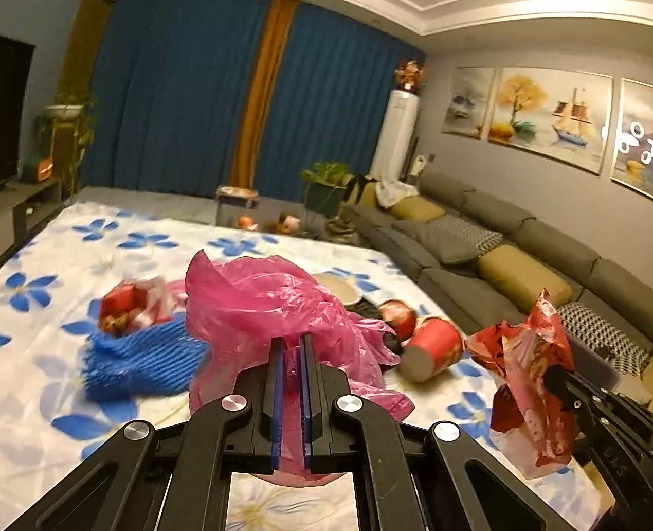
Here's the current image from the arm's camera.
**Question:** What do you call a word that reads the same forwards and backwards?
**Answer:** A palindrome

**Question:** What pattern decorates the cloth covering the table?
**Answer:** Blue flowers on white

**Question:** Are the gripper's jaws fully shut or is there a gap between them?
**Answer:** The gripper is partly open, with a gap between its jaws.

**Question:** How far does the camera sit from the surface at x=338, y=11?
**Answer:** 2.6 m

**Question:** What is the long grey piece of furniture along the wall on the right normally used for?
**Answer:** It is a sofa, used for sitting or lounging.

